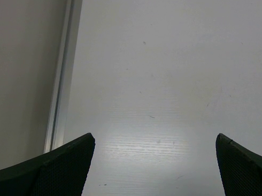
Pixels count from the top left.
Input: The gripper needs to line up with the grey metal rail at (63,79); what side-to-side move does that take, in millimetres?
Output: left: 214 mm
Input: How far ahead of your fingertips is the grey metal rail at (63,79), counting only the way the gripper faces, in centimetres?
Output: 26.6 cm
